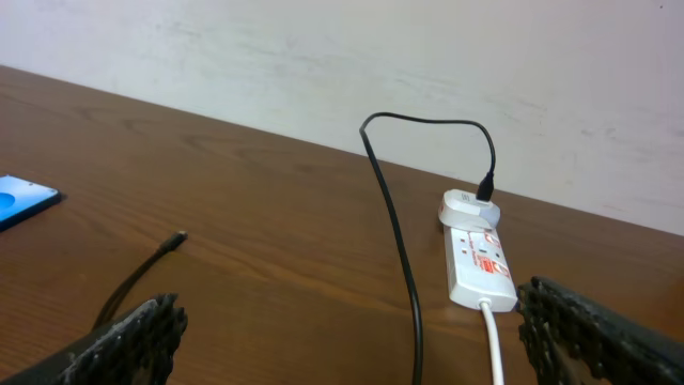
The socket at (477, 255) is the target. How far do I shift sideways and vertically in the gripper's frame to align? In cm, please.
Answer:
To center the socket at (477, 255) on the tool axis, the gripper moves 15 centimeters to the right and 15 centimeters down.
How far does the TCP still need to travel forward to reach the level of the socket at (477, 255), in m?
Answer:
About 0.25 meters.
